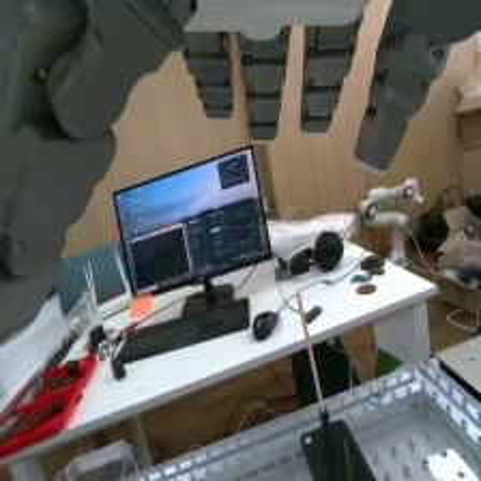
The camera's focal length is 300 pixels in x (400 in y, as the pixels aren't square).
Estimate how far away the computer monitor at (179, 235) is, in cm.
110.6
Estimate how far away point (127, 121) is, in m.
2.64
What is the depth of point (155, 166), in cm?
270.5
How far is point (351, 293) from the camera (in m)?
0.90
